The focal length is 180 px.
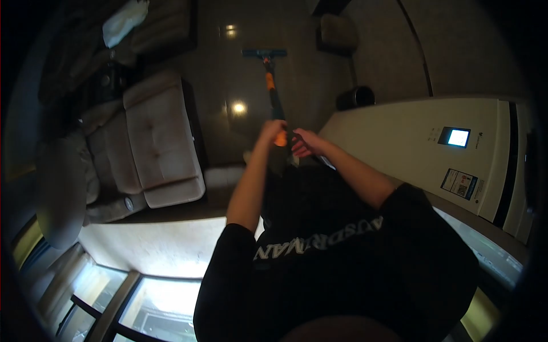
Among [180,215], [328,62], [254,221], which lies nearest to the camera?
[254,221]

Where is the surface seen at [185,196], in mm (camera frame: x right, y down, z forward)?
(-548, 152, 1047)

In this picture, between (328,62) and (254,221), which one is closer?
(254,221)

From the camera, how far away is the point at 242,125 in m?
1.531

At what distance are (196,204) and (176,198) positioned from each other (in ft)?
0.537

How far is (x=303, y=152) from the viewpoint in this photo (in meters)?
0.604

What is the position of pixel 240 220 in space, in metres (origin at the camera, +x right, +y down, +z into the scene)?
(-0.071, 0.113, 0.402)

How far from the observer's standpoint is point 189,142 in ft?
3.292

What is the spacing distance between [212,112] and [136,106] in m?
0.638

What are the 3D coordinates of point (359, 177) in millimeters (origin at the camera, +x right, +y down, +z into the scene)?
(210, 11, 379)

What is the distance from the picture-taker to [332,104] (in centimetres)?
138.0

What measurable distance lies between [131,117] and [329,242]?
4.305 feet

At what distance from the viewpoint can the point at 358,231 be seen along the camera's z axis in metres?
0.243

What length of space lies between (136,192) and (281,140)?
112.1 cm

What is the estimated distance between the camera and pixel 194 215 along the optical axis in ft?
3.886

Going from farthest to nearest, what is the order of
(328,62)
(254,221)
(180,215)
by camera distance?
(328,62) → (180,215) → (254,221)

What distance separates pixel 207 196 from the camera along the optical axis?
1.192m

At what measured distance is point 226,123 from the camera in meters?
1.414

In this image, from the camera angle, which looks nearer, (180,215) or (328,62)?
(180,215)

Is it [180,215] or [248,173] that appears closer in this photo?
[248,173]

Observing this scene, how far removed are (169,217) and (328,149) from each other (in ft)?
3.723

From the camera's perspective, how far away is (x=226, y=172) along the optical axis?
1193 millimetres

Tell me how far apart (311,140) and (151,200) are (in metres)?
1.124
